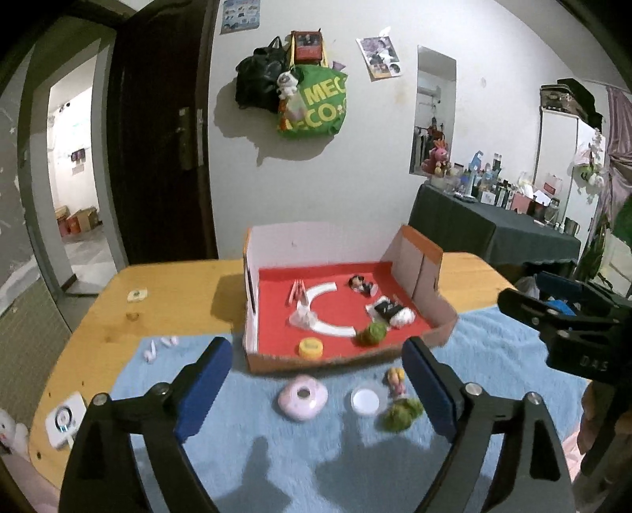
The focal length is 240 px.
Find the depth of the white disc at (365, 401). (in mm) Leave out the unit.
241

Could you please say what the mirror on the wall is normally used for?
Looking at one's reflection

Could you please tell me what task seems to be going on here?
Sorting small items into a box

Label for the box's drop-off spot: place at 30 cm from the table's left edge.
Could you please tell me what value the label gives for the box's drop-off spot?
The label gives 30 cm.

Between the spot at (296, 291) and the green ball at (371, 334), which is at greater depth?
spot at (296, 291)

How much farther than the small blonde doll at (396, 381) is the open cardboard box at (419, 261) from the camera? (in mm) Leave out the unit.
129

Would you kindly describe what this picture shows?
A wooden table with a blue cloth holds an open red-lined box and several small items, with dark gripper arms in front and a room with a door, hanging bags and a mirror behind.

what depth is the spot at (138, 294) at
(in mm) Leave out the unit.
383

